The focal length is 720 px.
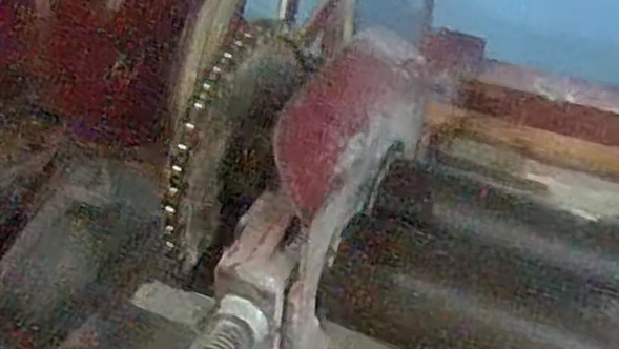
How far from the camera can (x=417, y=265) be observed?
1.32 meters

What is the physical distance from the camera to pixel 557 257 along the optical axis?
1333mm

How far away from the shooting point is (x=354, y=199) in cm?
82.7

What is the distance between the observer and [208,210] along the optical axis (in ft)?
3.01

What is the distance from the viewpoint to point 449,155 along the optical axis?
142.8cm

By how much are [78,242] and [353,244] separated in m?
0.76

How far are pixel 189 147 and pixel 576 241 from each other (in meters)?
0.80

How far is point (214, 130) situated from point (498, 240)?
0.68m

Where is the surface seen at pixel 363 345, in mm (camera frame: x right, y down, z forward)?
(82, 276, 1225)

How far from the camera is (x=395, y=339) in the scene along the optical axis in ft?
4.11

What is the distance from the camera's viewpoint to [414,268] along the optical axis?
1319 mm

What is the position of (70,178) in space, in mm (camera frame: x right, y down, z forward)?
(-559, 9, 1633)

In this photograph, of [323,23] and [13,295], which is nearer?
[323,23]

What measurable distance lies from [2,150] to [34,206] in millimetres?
200

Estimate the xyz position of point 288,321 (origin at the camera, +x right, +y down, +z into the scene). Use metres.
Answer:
(-0.025, 0.151, 0.765)

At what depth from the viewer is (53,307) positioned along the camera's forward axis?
5.547 feet

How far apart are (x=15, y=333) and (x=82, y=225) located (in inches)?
11.46

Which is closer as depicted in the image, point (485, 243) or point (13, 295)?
point (485, 243)

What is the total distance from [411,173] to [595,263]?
337 millimetres

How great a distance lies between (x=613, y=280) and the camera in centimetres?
130.4
